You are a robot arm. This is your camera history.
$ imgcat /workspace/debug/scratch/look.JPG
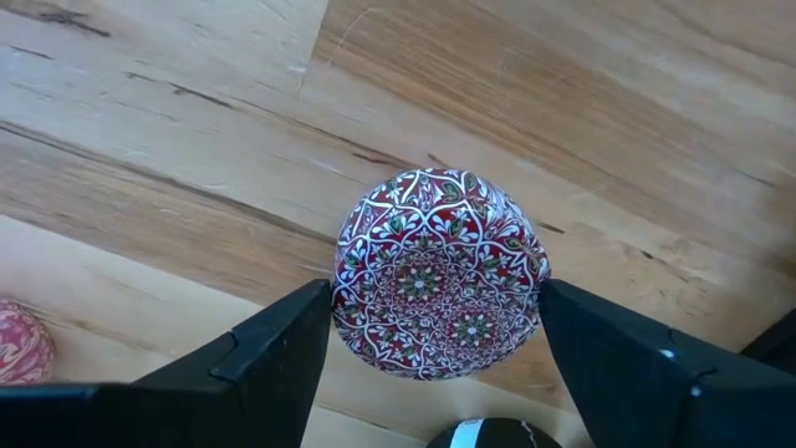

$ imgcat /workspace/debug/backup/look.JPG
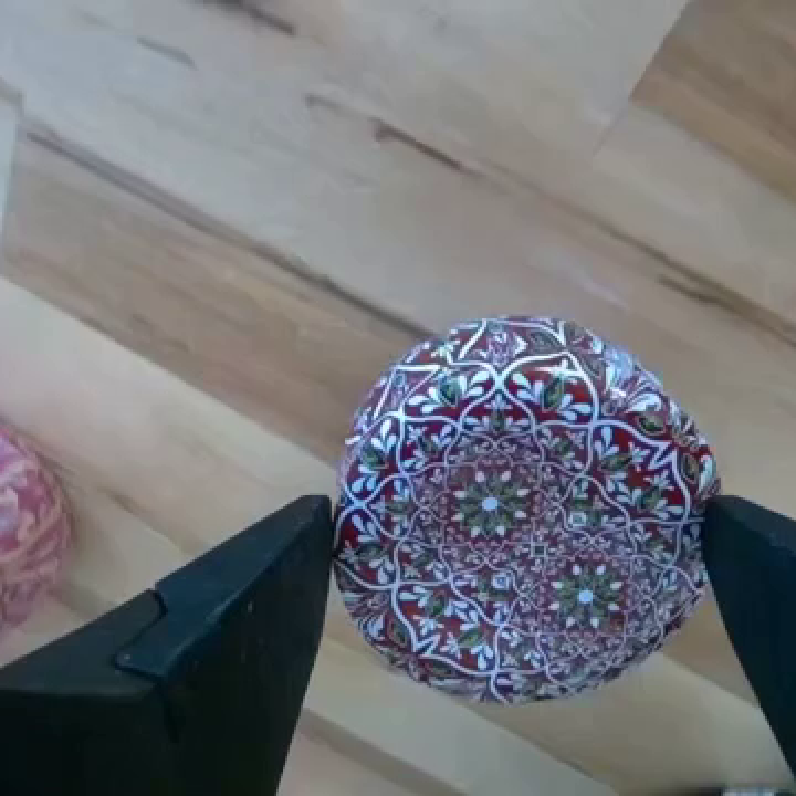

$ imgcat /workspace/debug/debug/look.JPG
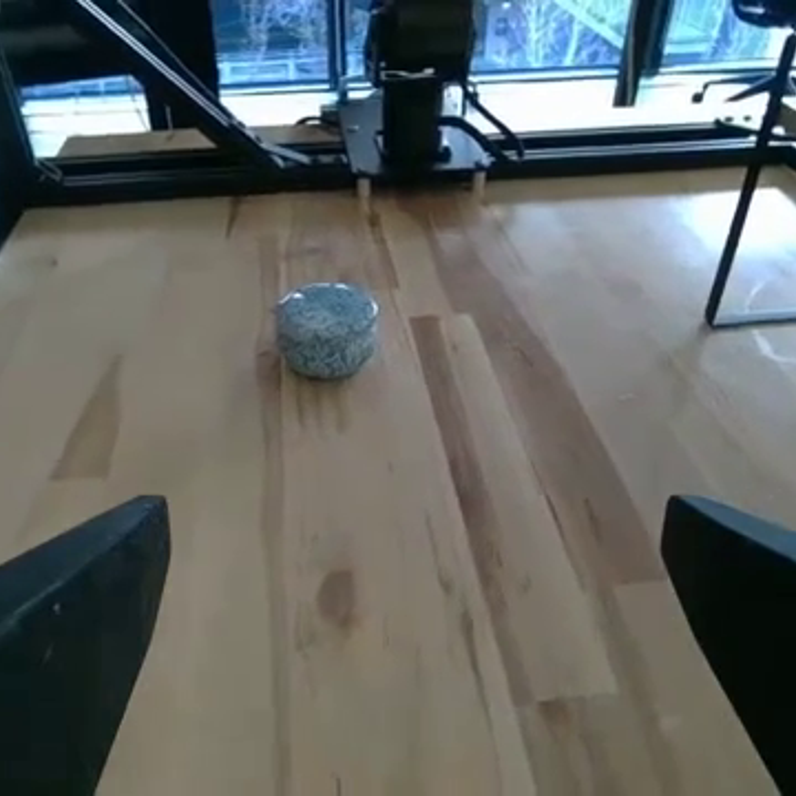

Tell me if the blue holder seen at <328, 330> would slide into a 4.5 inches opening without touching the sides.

yes

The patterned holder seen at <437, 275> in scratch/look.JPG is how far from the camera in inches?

4.1 inches

